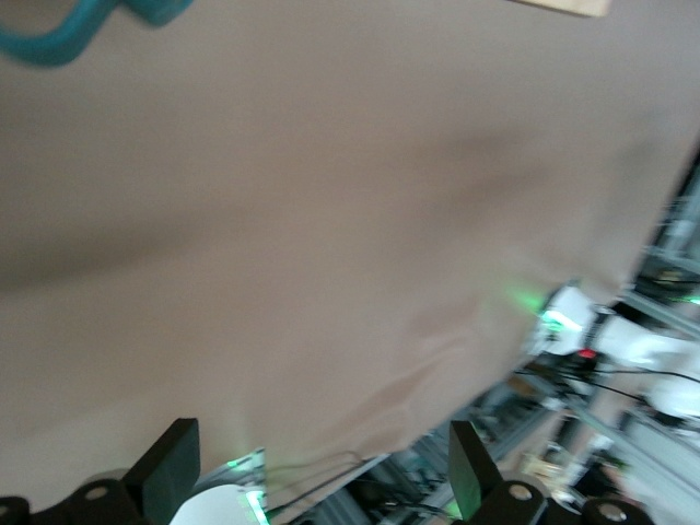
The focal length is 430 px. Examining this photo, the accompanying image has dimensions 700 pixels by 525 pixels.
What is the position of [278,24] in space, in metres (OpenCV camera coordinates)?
(-0.067, -0.218, 0.378)

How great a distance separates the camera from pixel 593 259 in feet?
4.311

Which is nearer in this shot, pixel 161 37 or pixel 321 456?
pixel 161 37

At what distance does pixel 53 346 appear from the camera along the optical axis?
378 mm

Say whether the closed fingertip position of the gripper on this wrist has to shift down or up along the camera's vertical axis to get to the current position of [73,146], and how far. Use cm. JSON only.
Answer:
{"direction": "up", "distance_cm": 15.5}

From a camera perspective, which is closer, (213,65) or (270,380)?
(213,65)

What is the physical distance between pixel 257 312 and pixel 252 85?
0.258 metres

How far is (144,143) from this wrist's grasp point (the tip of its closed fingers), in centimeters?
29.9

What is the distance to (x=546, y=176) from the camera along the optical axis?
2.791ft

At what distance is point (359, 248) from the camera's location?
0.585 meters

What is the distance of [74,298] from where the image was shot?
1.219ft

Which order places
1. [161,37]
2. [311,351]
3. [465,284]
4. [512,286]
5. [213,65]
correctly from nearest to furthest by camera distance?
[161,37], [213,65], [311,351], [465,284], [512,286]

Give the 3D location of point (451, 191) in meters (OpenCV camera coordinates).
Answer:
(0.153, -0.118, 0.663)

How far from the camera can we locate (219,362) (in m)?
0.515

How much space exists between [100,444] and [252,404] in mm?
189

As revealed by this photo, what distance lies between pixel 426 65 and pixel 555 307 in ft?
3.105

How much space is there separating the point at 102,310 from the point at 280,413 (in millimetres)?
331

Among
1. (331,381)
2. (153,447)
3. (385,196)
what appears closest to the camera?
(153,447)

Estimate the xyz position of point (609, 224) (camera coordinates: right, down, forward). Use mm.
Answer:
(772, -128, 1267)

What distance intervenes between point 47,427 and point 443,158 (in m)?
0.570

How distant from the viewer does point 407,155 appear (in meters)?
0.564

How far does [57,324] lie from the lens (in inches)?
14.65

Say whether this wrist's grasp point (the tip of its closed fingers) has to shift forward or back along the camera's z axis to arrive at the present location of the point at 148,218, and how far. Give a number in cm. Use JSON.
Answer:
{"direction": "forward", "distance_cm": 21.8}

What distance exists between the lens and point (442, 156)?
2.010ft

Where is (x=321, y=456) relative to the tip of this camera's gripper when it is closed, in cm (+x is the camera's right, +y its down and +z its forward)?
(-4.9, 28.6, 61.2)

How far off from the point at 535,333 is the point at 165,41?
1228 millimetres

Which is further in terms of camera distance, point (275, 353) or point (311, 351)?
point (311, 351)
